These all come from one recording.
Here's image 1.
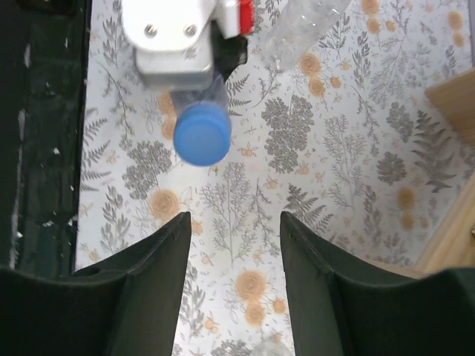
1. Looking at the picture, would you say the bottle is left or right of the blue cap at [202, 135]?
right
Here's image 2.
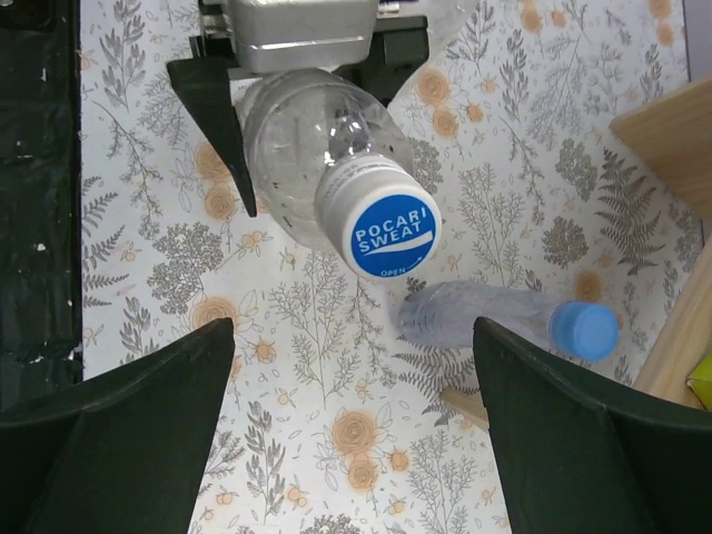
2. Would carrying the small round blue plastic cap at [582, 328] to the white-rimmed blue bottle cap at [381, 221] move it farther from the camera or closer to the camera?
closer
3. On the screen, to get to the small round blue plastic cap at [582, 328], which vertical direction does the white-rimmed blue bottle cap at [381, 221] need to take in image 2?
down
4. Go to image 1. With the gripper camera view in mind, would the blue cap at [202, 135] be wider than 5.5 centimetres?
no
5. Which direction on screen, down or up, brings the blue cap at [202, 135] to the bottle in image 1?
up
